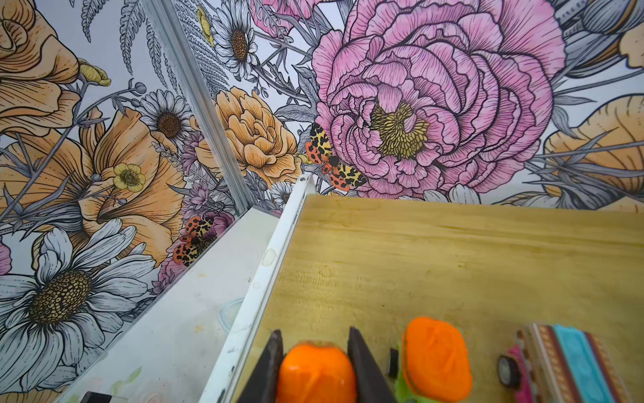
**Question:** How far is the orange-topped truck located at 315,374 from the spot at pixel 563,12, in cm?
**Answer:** The distance is about 36 cm.

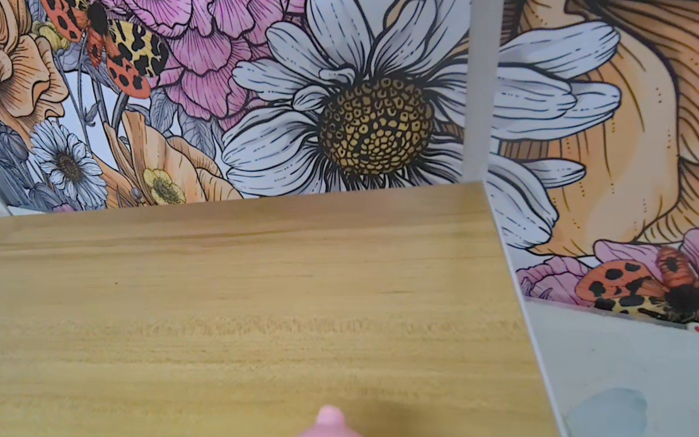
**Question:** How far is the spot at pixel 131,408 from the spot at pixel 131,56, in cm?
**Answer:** The distance is about 39 cm.

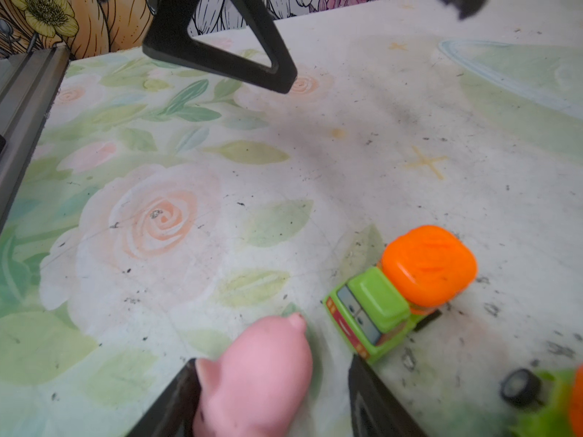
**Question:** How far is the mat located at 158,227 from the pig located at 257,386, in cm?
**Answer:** The distance is about 11 cm.

